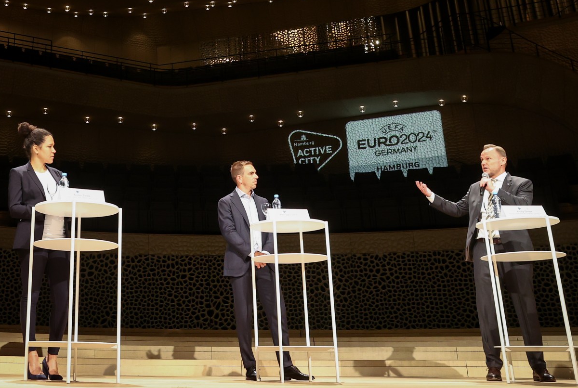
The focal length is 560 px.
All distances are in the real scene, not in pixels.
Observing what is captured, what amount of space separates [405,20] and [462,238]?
5.26 metres

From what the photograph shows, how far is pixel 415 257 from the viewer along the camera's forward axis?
287 inches

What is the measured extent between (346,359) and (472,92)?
634 cm

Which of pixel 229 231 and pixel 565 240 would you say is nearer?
pixel 229 231

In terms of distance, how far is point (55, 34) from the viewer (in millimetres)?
10799

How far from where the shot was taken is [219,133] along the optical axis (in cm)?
1080

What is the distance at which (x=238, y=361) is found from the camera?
14.2 feet

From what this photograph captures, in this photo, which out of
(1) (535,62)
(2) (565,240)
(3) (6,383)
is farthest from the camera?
(1) (535,62)

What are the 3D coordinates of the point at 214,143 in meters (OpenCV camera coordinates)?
(-1.44, -0.98, 10.85)

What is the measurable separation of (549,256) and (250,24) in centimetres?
926

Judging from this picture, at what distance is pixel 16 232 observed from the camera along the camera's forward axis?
9.34 feet

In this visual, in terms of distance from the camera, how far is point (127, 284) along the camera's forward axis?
7151 mm

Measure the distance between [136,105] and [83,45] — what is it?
238 cm

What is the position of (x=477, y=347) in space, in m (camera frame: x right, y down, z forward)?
(1.63, 1.33, 4.89)

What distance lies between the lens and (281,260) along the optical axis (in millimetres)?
3137

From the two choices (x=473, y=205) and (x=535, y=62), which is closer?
(x=473, y=205)

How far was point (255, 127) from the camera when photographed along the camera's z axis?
10.6 m

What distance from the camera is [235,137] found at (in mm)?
10838

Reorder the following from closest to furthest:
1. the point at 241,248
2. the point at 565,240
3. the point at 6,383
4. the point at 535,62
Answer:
the point at 6,383 < the point at 241,248 < the point at 565,240 < the point at 535,62

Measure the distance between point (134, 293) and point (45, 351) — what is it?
97.9 inches

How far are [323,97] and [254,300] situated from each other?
6733 millimetres

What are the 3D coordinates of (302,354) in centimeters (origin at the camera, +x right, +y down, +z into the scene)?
(13, 152, 536)
